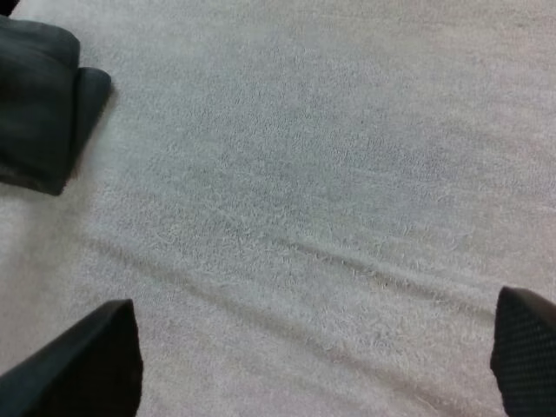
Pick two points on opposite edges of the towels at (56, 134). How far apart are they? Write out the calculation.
True size ≈ 18.6 cm
Edge pixels: (56, 26), (56, 195)
Size in the image = 195 − 26 = 169 px
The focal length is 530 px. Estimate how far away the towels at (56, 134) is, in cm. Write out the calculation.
Distance from the camera = focal length × true size ÷ size in the image = 530 × 18.6 ÷ 169 = 58.3 cm
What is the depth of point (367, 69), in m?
0.49
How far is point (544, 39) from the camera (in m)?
0.45
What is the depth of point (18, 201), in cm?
56.5
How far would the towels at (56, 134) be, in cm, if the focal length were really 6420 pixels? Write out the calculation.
Distance from the camera = focal length × true size ÷ size in the image = 6420 × 18.6 ÷ 169 = 706.6 cm
